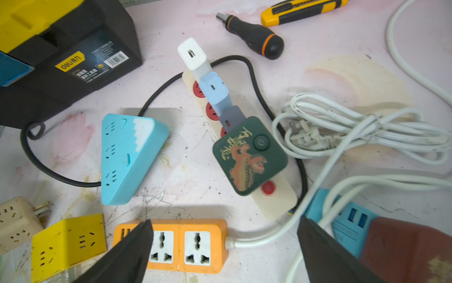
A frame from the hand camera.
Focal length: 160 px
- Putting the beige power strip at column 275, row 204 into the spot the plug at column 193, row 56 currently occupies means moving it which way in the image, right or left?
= left
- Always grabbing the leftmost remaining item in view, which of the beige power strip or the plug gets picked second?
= the beige power strip
